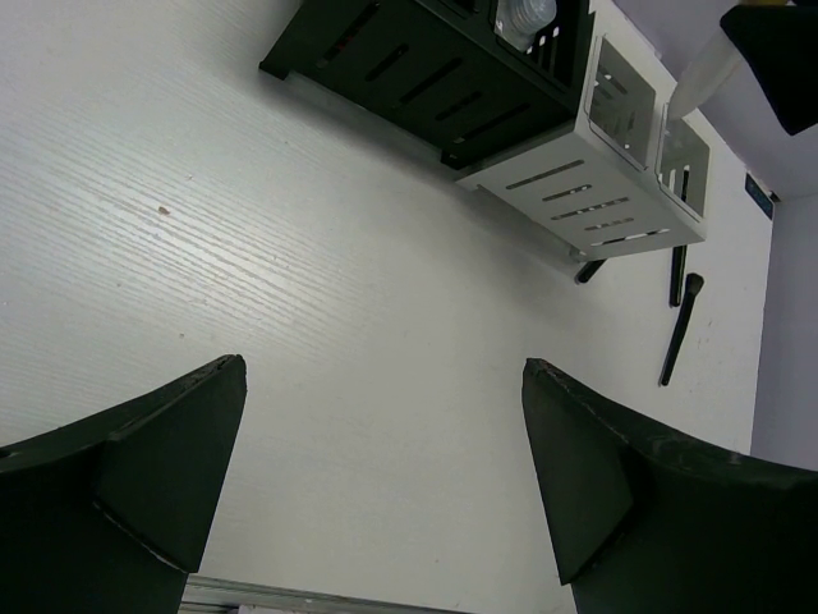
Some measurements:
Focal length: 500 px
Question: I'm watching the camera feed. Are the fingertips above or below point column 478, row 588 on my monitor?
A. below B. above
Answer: B.

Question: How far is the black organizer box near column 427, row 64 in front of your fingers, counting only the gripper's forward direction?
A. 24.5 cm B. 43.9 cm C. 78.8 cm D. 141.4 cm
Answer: A.

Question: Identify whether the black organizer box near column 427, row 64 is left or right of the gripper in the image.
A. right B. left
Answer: A.

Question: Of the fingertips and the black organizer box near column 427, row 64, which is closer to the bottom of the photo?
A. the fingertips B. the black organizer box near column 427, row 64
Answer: A.

